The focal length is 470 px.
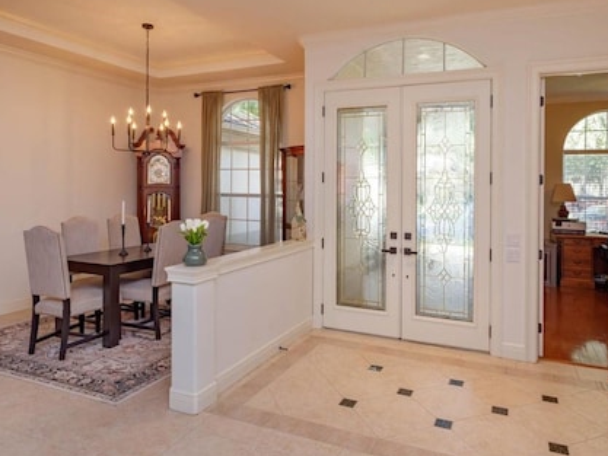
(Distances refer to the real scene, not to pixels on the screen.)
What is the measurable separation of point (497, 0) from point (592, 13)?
760 millimetres

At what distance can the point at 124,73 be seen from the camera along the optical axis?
6.40 m

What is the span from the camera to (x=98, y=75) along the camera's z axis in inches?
249

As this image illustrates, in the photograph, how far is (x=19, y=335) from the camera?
15.6 ft

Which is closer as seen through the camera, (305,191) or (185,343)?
(185,343)

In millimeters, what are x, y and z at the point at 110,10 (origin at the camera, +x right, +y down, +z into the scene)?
(-1911, -2154, 4633)

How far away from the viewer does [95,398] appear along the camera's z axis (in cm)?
339

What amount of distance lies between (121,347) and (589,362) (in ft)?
13.3

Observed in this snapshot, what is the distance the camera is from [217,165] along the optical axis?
6.70 metres

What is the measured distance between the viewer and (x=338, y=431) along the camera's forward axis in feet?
9.51

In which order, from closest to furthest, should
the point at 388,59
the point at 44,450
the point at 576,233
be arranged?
1. the point at 44,450
2. the point at 388,59
3. the point at 576,233

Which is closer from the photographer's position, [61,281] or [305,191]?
[61,281]

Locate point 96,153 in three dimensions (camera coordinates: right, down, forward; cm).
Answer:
(-280, -102, 647)

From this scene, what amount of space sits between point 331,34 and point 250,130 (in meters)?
2.46

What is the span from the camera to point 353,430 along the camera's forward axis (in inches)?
115

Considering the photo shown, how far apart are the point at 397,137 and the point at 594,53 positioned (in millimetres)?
1705

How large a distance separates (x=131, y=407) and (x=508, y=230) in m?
3.17

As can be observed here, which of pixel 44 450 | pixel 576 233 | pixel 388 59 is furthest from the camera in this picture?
pixel 576 233

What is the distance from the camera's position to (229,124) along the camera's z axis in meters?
6.76

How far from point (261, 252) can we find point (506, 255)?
6.80ft

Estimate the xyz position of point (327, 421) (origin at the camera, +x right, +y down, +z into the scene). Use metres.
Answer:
(0.15, 1.21, 3.02)

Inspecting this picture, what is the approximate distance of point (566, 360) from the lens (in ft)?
12.9

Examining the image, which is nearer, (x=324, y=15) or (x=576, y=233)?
(x=324, y=15)
